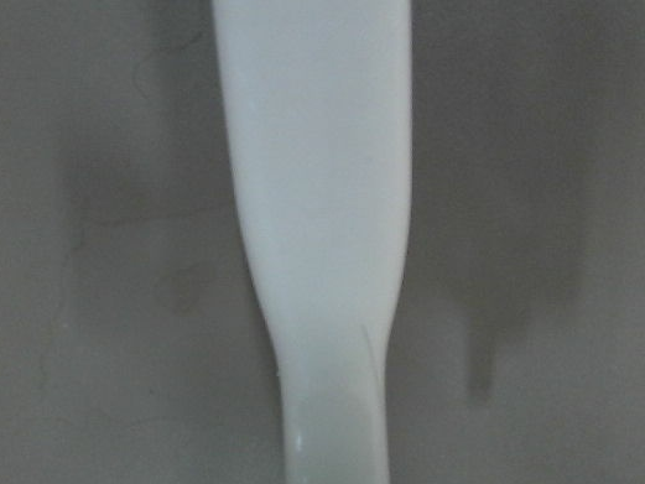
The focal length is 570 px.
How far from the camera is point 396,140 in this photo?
0.14 metres

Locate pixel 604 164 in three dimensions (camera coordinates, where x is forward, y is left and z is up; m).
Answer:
(0.170, -0.083, 0.023)

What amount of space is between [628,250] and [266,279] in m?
0.11

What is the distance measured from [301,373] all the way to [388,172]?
0.06m

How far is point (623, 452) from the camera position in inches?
7.74

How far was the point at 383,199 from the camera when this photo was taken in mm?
138

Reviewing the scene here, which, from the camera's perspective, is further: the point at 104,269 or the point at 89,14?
the point at 104,269

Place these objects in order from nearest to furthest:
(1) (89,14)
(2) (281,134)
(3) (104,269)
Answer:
(2) (281,134) < (1) (89,14) < (3) (104,269)

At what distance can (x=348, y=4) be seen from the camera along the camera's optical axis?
0.12m

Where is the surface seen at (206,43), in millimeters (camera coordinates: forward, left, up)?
(161, 33, 56)

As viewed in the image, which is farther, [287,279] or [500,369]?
[500,369]

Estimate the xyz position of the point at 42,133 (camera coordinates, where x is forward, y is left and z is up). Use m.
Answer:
(0.167, 0.083, 0.032)

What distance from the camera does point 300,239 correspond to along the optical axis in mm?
138

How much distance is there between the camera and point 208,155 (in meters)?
0.17

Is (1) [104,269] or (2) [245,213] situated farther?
(1) [104,269]

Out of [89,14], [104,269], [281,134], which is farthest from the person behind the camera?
[104,269]

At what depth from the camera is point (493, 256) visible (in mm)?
178

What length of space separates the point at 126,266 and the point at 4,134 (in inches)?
2.08

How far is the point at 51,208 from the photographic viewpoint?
0.17 meters

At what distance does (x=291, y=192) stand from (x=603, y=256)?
0.10 m

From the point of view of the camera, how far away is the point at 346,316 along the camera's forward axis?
0.14m

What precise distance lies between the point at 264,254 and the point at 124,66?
70 mm

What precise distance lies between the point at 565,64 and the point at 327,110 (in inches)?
3.05
